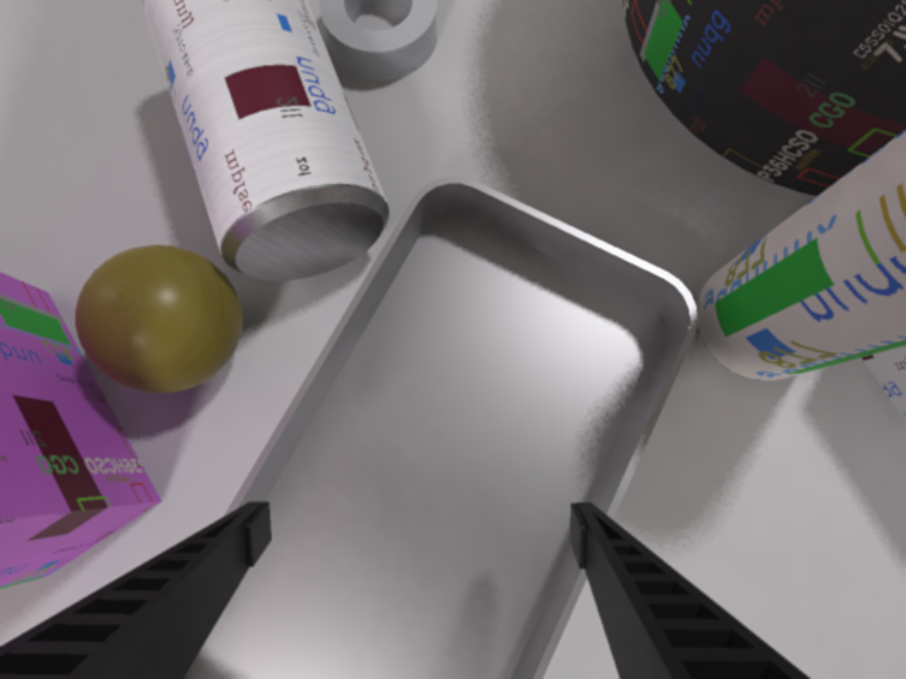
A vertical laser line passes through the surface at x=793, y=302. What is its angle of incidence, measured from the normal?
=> 90 deg
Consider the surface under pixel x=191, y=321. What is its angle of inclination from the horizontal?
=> 50 deg
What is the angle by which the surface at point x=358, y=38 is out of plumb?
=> 90 deg
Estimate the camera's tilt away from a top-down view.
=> 13 deg
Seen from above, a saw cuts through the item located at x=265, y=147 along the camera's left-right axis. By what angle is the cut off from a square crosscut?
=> 20 deg
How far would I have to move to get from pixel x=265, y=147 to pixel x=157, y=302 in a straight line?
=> 6 centimetres
